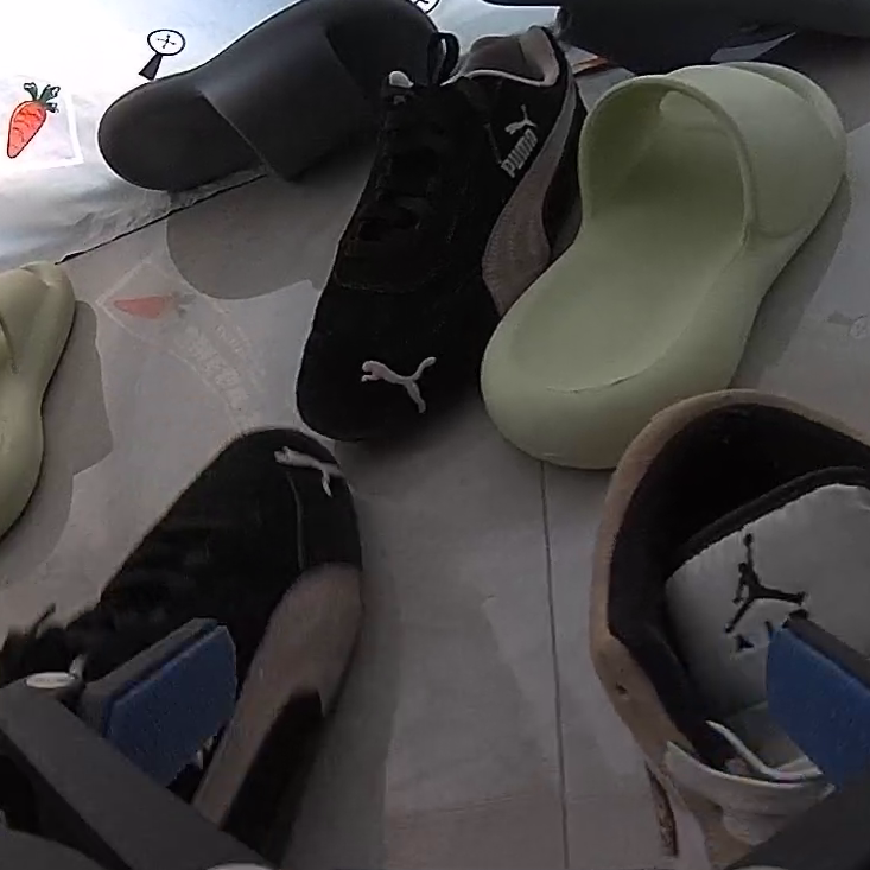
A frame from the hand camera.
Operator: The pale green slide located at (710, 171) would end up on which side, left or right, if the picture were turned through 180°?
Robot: Left
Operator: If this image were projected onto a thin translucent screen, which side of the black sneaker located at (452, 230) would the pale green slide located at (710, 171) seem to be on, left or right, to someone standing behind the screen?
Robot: Left
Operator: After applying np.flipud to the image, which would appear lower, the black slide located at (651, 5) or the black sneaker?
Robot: The black slide
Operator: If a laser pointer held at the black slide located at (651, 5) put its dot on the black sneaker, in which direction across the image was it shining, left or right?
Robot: Left
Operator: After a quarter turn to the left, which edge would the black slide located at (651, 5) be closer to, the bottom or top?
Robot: Top
